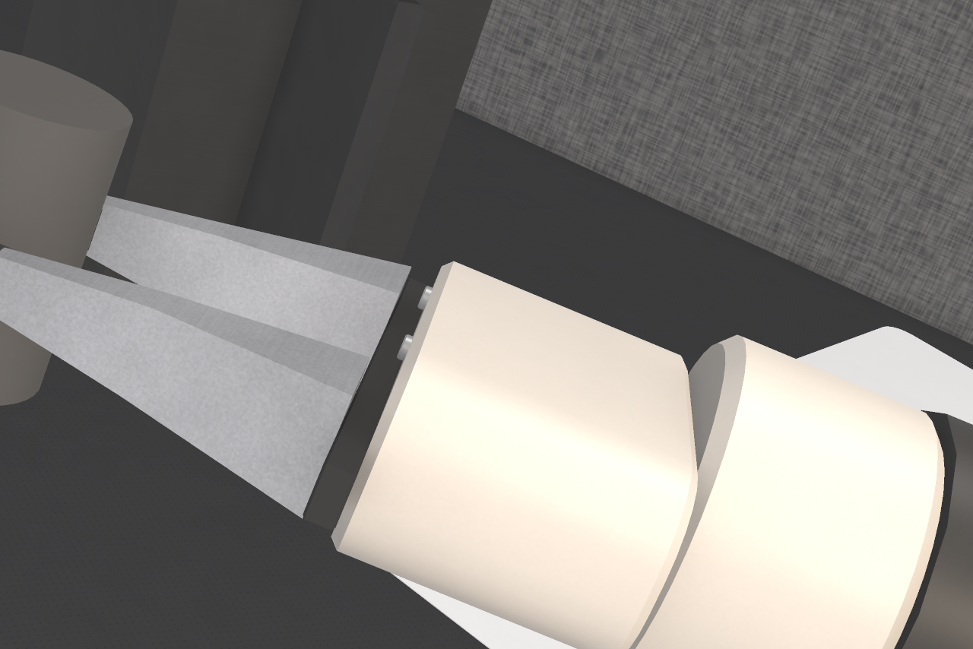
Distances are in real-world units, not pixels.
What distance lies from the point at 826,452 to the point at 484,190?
9.546 ft

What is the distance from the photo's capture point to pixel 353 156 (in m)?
2.02

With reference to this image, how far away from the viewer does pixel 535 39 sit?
3.50m

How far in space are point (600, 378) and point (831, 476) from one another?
49 mm

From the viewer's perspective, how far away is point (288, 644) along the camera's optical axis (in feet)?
5.99

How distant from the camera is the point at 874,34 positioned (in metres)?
3.27

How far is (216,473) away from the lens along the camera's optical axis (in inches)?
81.48

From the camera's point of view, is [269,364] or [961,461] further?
[961,461]

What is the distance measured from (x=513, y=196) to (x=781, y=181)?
1.776 ft

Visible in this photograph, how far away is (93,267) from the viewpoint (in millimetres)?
2184

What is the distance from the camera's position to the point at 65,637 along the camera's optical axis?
171.7 cm

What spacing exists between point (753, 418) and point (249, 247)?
0.370 feet

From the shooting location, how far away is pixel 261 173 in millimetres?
2172

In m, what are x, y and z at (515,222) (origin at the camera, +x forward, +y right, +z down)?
(3.134, 0.052, -0.180)

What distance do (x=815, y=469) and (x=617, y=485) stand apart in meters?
0.04

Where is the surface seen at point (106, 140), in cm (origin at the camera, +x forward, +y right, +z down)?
(33.7, -7.2, -3.5)

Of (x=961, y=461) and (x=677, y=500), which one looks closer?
(x=677, y=500)

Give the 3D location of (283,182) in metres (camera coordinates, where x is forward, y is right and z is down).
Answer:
(2.127, -0.242, -0.170)

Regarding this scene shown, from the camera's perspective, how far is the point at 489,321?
1.156ft

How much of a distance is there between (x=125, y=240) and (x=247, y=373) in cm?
7.1
